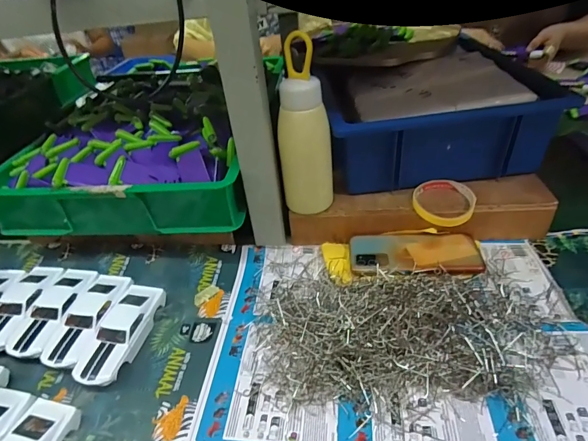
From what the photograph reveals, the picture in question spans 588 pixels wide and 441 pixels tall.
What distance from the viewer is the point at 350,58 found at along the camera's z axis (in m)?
0.680

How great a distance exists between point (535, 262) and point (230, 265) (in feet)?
1.316

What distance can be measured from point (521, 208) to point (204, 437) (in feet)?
1.512

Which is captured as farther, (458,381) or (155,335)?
(155,335)

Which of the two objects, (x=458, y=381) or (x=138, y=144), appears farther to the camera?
(x=138, y=144)

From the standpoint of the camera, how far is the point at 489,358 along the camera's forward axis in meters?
0.376

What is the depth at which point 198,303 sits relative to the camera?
0.501 meters

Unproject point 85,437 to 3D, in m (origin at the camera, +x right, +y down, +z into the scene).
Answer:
(-0.206, 0.215, 0.382)

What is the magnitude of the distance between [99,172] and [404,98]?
0.428 m

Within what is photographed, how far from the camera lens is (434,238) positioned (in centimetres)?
52.4

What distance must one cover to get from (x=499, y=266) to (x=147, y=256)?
1.597 ft

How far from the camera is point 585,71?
0.955 meters

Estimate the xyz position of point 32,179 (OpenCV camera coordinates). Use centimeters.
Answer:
(-34.4, -5.4, 50.8)

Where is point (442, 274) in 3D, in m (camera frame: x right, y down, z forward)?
(0.177, 0.065, 0.462)

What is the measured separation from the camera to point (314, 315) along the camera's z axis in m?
0.442

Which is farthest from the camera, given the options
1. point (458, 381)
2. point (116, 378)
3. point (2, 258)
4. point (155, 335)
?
point (2, 258)

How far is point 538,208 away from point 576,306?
0.130m

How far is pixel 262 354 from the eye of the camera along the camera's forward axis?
431mm

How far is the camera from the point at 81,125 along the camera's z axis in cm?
57.1

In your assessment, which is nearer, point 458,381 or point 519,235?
point 458,381

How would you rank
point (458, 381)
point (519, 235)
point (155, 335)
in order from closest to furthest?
point (458, 381), point (155, 335), point (519, 235)

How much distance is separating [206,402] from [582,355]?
0.386 metres

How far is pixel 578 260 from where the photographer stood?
48.7 centimetres
